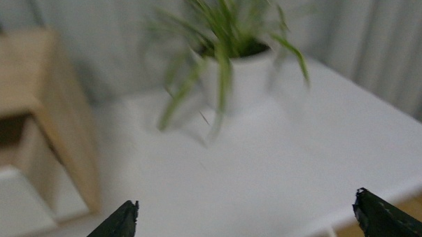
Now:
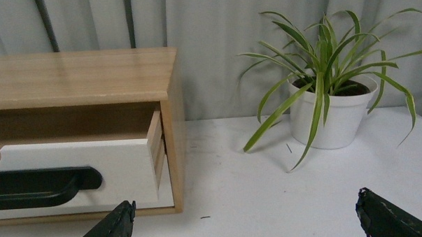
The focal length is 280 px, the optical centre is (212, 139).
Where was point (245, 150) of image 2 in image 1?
[159, 129]
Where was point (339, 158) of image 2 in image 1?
[252, 120]
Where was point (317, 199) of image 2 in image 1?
[235, 168]
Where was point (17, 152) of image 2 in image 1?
out of view
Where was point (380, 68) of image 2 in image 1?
[279, 23]
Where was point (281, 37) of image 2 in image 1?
out of view
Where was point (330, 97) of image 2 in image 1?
[234, 62]
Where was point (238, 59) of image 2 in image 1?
[134, 30]
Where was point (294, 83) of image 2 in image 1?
[197, 50]
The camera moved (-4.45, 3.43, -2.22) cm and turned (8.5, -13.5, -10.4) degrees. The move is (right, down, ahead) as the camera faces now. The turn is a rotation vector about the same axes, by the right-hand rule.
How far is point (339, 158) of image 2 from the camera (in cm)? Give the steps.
In image 1: (252, 120)
Lens distortion: small
With the camera's turn undone = (252, 120) rotated by (-8.5, 13.5, 10.4) degrees = (322, 176)
Disparity in y = 176 − 158 = 18 px
Pixels from centre = 176 − 139 = 37 px
Depth = (focal length × move down − pixels from centre × move ahead) / disparity = (280 × 3.43 − 37 × (-2.22)) / 18 = (960.4 − (-82.14)) / 18 = 1042.54 / 18 = 57.9 cm
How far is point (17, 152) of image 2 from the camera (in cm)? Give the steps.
In image 1: out of view, so can't triangulate
Depth by eye ≈ 26.7 cm
